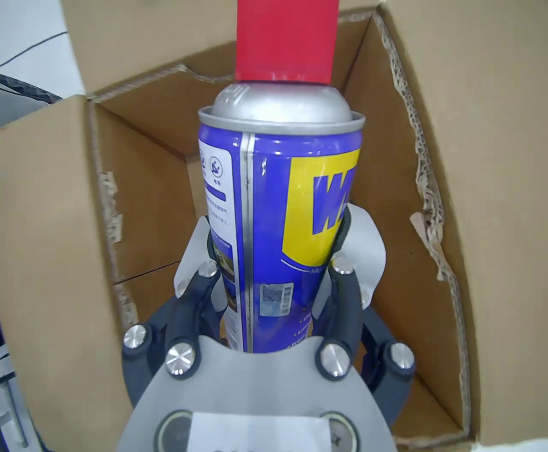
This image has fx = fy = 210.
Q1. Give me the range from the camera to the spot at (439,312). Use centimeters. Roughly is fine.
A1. 13 cm

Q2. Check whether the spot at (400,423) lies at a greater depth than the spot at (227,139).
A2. yes

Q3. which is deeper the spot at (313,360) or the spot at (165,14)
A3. the spot at (165,14)

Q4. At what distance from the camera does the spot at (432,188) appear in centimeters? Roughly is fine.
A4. 12 cm

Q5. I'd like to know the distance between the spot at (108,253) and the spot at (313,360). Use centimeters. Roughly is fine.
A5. 16 cm

